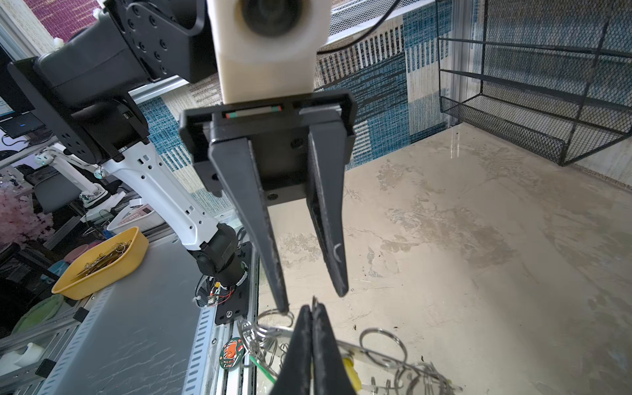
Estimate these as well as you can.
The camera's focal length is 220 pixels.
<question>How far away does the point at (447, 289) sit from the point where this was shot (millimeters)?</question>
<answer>368 mm</answer>
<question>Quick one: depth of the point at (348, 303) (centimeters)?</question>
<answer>40.7 cm</answer>
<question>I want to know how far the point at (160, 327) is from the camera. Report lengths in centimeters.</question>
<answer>50.4 cm</answer>
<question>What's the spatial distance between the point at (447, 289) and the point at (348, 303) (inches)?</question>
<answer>6.6 in</answer>
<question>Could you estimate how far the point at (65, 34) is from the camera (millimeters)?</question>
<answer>500 mm</answer>
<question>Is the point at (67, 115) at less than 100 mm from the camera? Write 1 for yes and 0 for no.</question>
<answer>0</answer>
